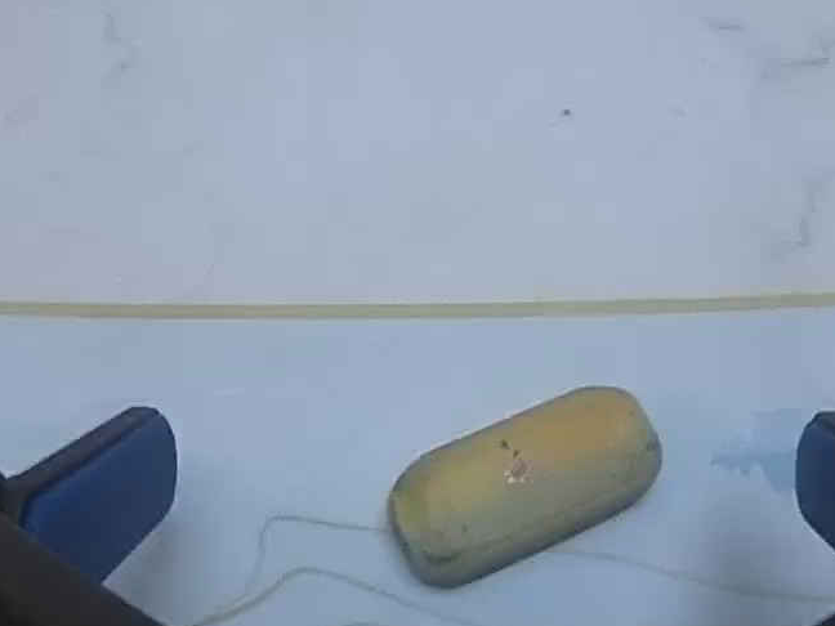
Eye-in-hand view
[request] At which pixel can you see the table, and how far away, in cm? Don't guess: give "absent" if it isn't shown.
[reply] (320, 12), 27.7 cm
